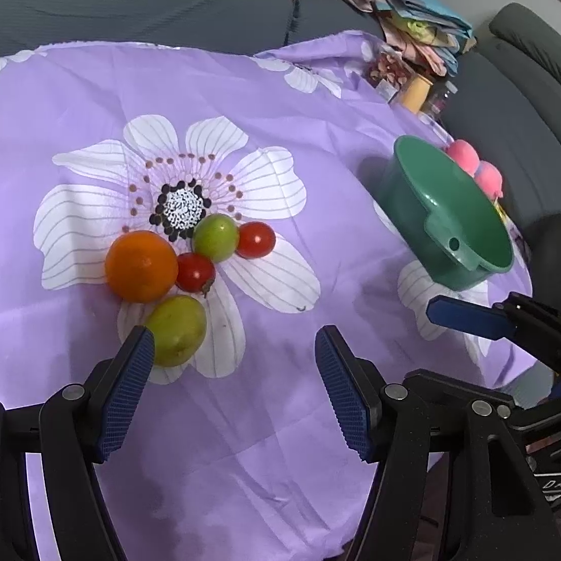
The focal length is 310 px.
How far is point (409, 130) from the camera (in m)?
0.597
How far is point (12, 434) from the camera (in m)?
0.056
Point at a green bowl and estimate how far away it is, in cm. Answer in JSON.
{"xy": [452, 248], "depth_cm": 23.3}
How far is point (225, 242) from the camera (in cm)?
20.9
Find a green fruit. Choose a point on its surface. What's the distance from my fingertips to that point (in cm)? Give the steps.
Where the fingertips would meet: at (237, 330), depth ≈ 13.1 cm
Green fruit: at (176, 323), depth ≈ 16.6 cm
Forward = object depth - fingertip depth = 16.6 - 13.1 = 3.5 cm
Right of the fingertips ≈ -3.4 cm
Down from the fingertips ≈ 0.6 cm
Total distance = sqrt(forward^2 + right^2 + down^2) = sqrt(3.5^2 + (-3.4)^2 + 0.6^2) = 4.9 cm
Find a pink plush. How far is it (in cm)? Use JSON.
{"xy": [461, 152], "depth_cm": 55.2}
